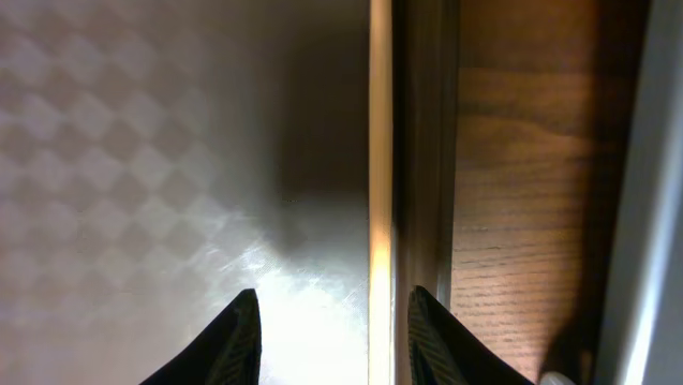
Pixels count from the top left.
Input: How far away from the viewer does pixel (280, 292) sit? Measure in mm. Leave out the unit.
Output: 127
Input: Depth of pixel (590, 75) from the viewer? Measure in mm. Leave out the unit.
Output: 112
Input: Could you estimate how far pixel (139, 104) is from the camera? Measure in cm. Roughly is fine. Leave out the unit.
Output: 12
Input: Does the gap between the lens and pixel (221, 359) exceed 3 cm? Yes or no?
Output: Yes
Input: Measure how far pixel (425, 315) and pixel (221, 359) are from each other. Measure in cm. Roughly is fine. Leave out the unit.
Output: 4
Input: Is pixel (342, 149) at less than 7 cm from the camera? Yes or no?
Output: No
